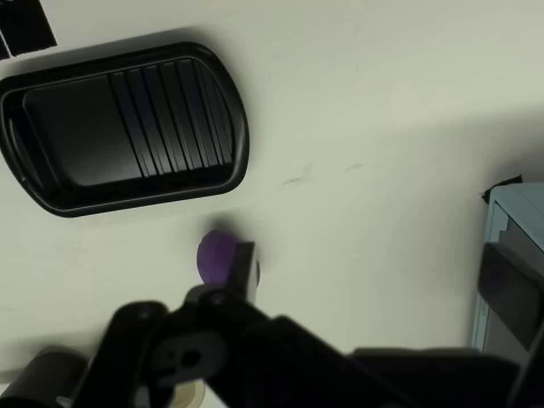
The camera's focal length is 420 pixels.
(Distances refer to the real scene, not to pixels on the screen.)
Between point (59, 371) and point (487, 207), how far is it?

57.7 cm

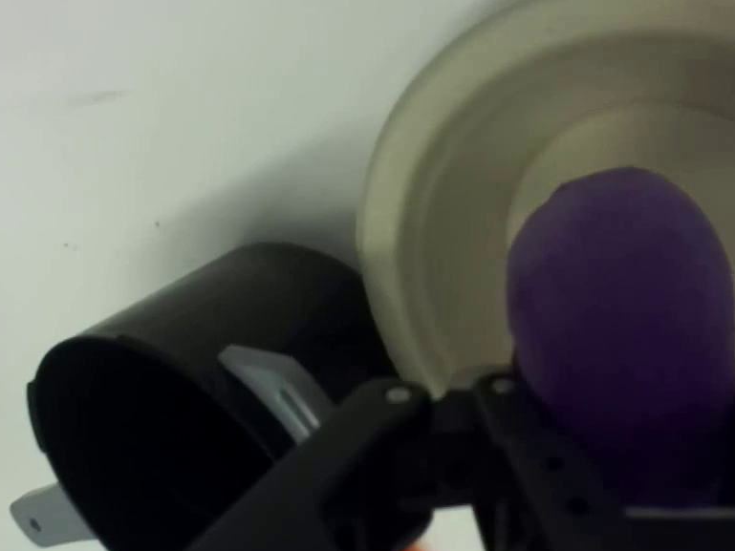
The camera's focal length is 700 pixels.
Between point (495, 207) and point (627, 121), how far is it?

4.7 cm

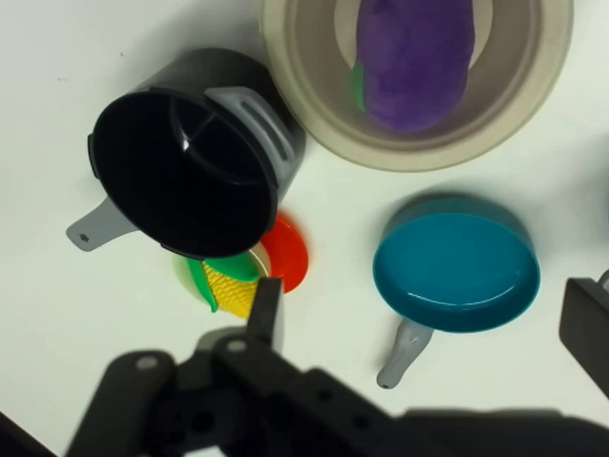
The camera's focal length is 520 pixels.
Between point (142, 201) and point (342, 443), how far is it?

28.9 cm

